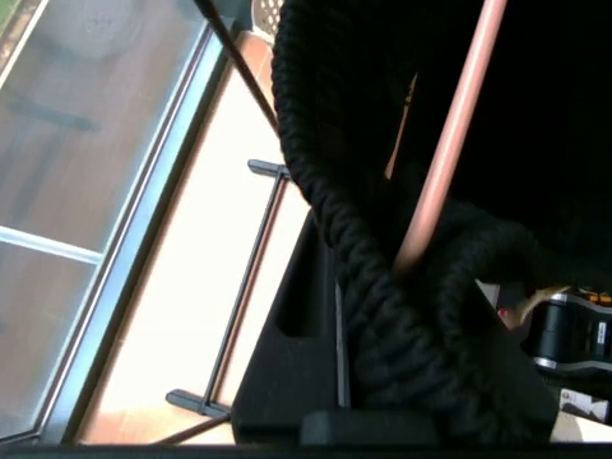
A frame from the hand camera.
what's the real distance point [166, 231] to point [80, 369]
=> Estimated: 46 centimetres.
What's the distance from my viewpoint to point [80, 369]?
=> 124 centimetres.
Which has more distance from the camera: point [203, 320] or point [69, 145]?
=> Point [203, 320] is further away.
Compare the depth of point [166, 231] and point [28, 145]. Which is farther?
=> It would be point [166, 231].
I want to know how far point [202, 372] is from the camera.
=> 122 centimetres or so.
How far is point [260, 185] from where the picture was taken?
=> Roughly 135 centimetres.
